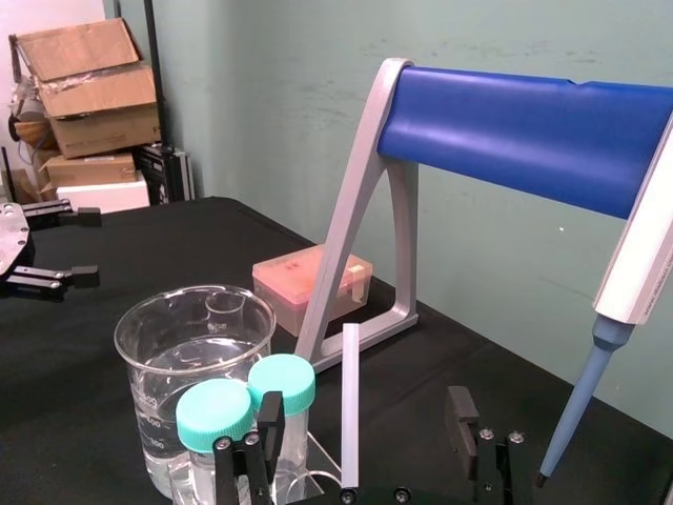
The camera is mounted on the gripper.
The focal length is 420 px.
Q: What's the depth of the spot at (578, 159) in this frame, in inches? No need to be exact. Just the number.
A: 9
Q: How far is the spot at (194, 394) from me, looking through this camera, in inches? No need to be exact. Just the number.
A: 8
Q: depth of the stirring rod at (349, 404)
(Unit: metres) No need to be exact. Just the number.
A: 0.16
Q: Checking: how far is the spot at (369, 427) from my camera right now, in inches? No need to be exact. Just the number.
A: 13
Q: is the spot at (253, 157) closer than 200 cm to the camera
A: Yes
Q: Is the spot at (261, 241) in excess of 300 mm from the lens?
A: Yes
